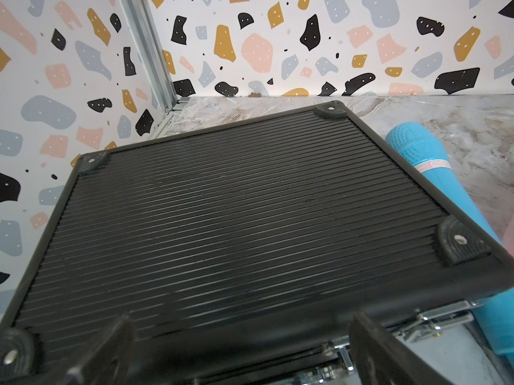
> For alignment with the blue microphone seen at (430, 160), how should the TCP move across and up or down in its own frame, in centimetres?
Right by 17.4cm, up by 2.9cm.
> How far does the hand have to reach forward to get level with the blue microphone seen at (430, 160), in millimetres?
About 131mm.
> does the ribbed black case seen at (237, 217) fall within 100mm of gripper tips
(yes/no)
Yes.
